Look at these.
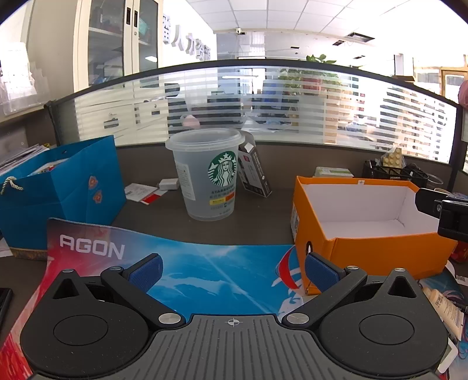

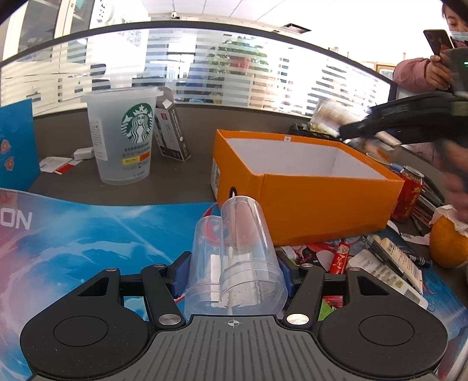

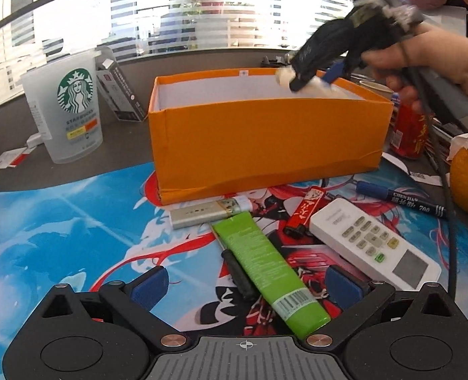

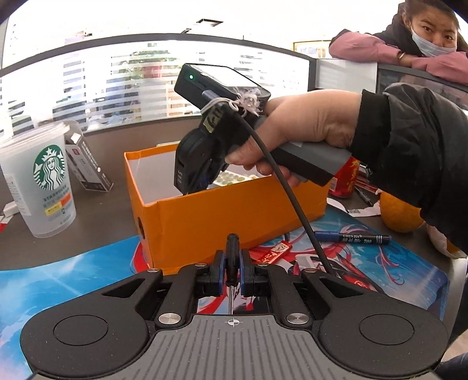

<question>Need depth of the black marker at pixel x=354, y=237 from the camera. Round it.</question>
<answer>Close to 30 centimetres.</answer>
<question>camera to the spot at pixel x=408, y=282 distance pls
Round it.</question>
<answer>Close to 23 centimetres.</answer>
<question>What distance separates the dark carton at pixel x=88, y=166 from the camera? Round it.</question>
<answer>That's 36 centimetres.</answer>
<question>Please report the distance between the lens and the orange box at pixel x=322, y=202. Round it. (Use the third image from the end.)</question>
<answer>Around 27 centimetres.</answer>
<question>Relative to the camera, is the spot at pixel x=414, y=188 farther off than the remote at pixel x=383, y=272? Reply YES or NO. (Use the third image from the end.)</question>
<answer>YES.</answer>
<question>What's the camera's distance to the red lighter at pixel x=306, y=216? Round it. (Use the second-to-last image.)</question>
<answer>That's 23 centimetres.</answer>
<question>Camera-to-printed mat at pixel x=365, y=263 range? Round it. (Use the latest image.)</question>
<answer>The camera is 27 centimetres from the printed mat at pixel x=365, y=263.</answer>
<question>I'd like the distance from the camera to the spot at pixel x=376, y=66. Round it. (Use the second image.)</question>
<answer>Close to 339 centimetres.</answer>
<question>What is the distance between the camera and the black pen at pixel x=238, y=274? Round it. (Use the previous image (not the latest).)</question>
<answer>18 centimetres, roughly.</answer>
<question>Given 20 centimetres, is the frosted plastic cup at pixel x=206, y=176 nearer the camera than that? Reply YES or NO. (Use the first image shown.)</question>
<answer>NO.</answer>
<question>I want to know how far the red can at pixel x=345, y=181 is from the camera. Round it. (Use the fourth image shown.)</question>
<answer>Around 42 centimetres.</answer>
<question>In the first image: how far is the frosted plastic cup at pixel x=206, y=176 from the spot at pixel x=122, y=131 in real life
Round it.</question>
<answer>My estimate is 40 centimetres.</answer>
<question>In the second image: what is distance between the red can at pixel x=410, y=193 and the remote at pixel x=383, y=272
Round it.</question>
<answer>Approximately 24 centimetres.</answer>
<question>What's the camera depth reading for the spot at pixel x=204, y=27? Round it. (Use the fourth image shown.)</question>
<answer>The camera is 381 centimetres from the spot at pixel x=204, y=27.</answer>
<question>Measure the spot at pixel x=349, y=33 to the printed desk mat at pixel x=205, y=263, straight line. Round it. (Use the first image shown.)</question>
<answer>About 523 centimetres.</answer>
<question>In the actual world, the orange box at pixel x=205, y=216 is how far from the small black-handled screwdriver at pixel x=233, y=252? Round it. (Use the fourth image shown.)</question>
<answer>Roughly 10 centimetres.</answer>
